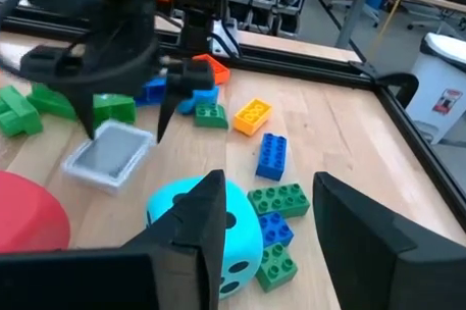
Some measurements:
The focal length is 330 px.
In the wrist view, how should the gripper be shifted to sit in line with the cyan die at pixel (x=242, y=240) (inches)? Answer in JSON. Count right and down as positive. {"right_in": -0.4, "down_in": 4.2}
Along the approach direction, how far is the cyan die at pixel (x=242, y=240) past the fingertips (inches)? Answer in JSON. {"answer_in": 4.0}
